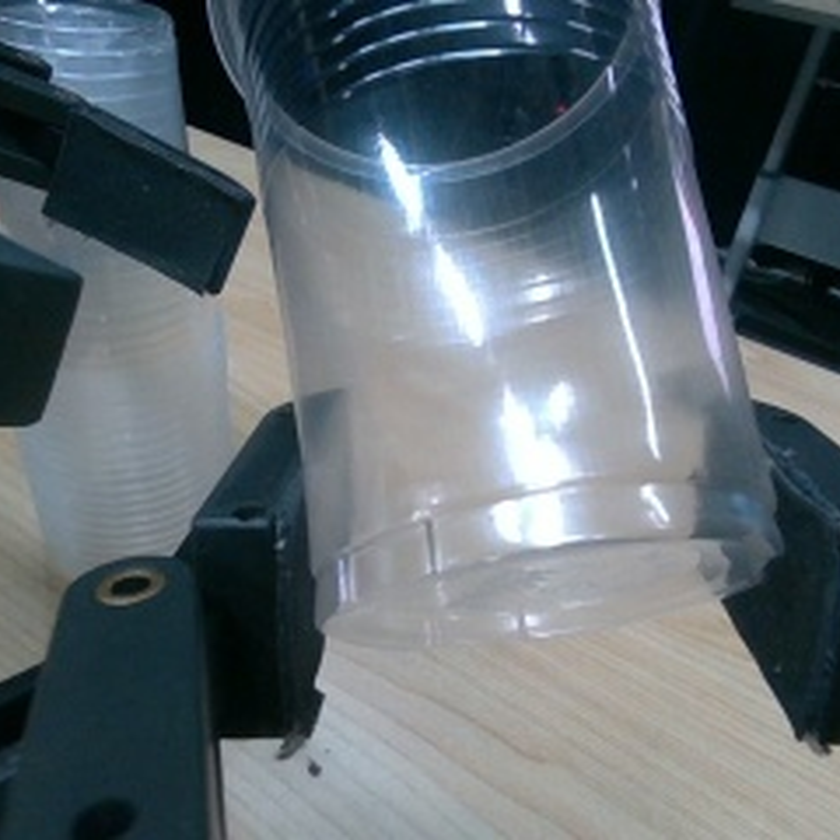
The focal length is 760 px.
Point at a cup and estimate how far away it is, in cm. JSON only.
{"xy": [540, 502], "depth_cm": 6.3}
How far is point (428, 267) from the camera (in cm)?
7.1
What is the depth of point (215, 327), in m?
0.250
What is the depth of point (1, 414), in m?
0.097
